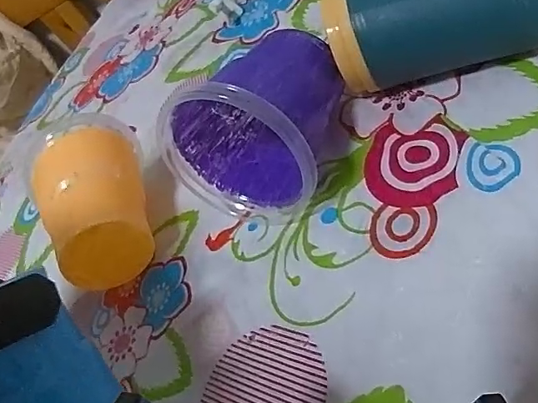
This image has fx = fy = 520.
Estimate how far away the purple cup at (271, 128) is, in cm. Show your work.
Physical span: about 9.4 cm
Opposite edges: (183, 183), (344, 84)
Apparent span = sqrt((344 - 183)^2 + (183 - 84)^2) = 189 px
Distance from the camera = focal length * physical span / apparent span = 520 * 9.4 / 189 = 25.9 cm
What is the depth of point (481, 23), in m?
0.209
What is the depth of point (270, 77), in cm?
21.1
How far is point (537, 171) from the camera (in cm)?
19.6
